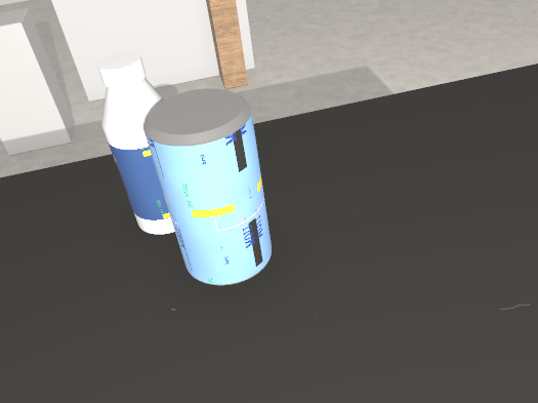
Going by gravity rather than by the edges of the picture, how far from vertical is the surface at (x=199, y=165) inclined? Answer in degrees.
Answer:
0
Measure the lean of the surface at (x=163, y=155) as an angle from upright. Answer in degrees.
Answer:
0
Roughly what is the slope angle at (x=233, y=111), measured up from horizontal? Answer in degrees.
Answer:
1
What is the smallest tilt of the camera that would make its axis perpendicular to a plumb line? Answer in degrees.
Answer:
36
